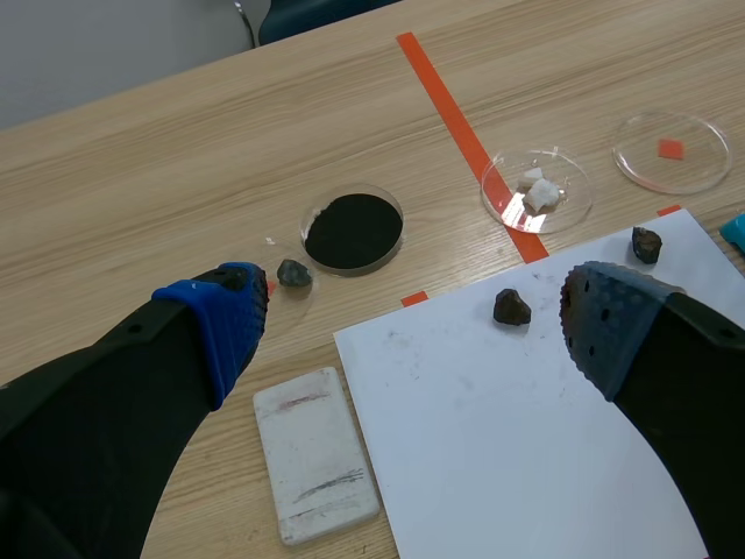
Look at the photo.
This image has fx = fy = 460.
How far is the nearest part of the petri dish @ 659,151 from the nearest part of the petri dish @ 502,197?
approximately 3.1 centimeters
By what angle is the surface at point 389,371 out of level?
approximately 1°
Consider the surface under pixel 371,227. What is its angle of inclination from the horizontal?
approximately 2°
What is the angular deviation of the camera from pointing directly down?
approximately 31°
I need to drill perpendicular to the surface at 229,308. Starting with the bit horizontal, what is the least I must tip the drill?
approximately 1°
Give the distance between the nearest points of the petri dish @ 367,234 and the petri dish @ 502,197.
approximately 7.0 centimeters
